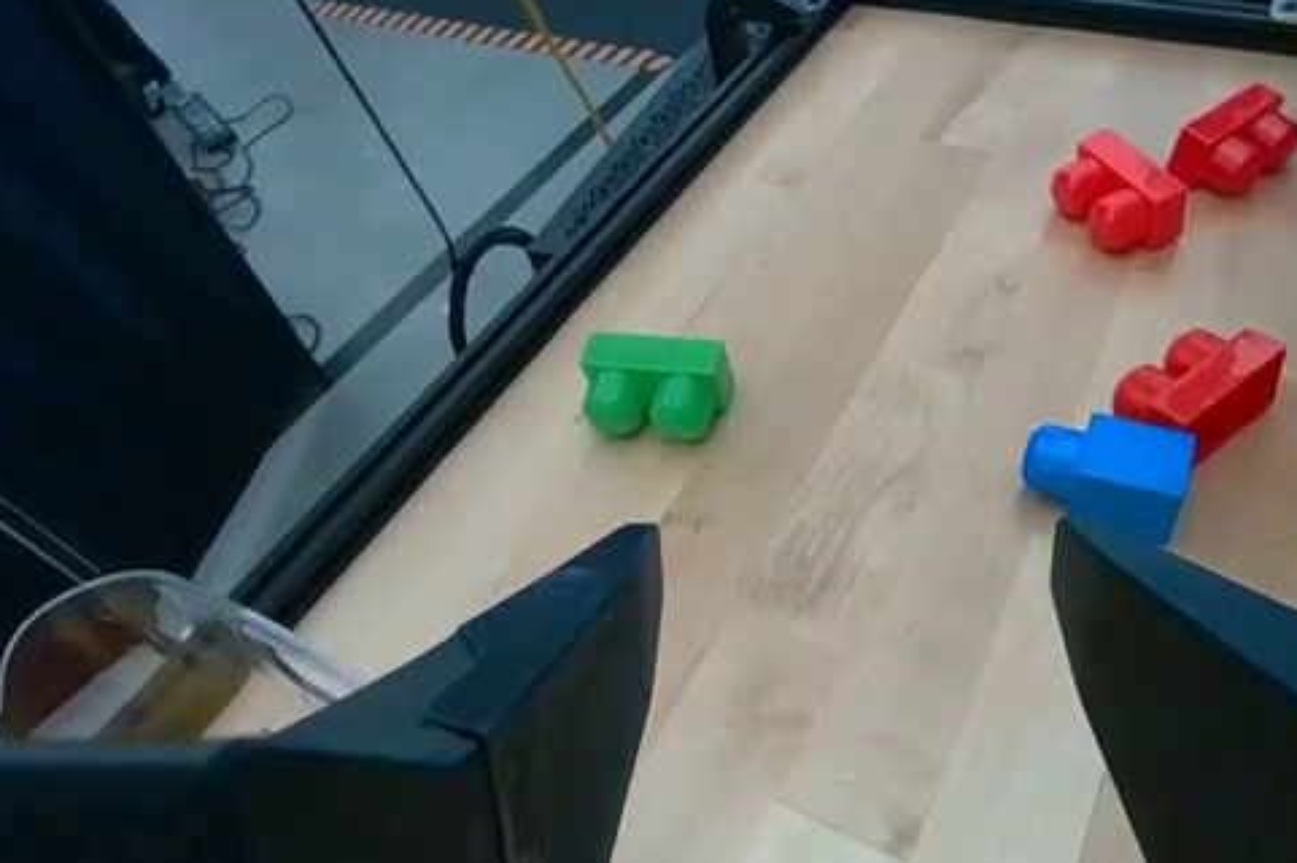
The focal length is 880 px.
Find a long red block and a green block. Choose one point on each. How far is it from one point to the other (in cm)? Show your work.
Long red block: pixel (1209, 392), depth ≈ 34.0 cm
Green block: pixel (656, 376), depth ≈ 38.4 cm
Gap across the image ≈ 22.2 cm
Depth gap = 38.4 - 34.0 = 4.4 cm
Straight-line distance = √(gap across the image² + depth gap²) = √(22.2² + 4.4²) = 22.6 cm
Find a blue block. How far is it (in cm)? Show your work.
Location: (1112, 470)
Edges: (1028, 450), (1187, 491)
Size in pixels = √((1187 - 1028)² + (491 - 450)²) = 164 px
Real size ≈ 5.8 cm
Distance = focal length × real size / size in pixels = 880 × 5.8 / 164 = 31.1 cm
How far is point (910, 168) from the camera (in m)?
0.512
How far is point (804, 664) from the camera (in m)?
0.320
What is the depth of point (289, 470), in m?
1.571
